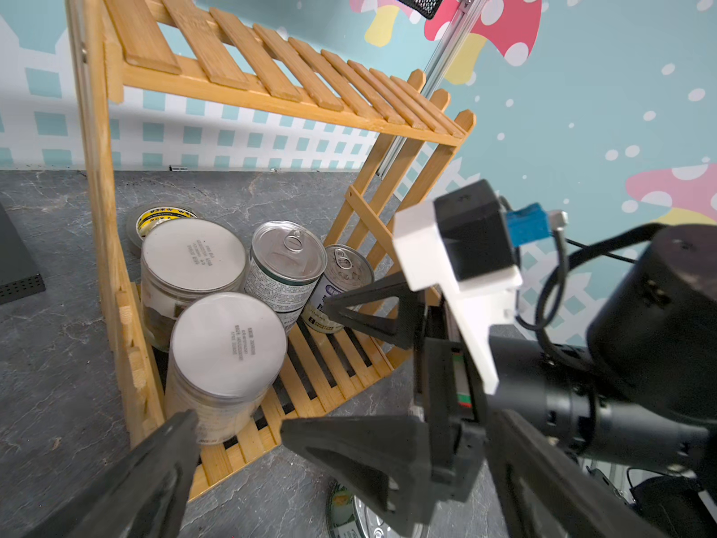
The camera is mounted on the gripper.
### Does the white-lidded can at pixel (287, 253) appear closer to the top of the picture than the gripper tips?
Yes.

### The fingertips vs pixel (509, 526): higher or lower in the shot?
Higher.

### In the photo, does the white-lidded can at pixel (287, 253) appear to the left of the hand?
Yes.

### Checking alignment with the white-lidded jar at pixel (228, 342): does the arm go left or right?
Left.

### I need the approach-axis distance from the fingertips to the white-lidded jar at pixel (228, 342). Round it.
About 4 inches.

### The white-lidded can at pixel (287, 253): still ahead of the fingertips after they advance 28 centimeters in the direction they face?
No.

